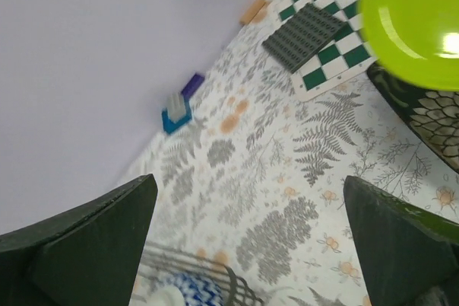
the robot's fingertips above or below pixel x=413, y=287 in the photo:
Above.
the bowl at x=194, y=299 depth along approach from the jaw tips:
2.0 centimeters.
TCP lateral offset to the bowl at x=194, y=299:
6.4 centimeters to the left.
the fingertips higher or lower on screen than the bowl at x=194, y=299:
Higher.
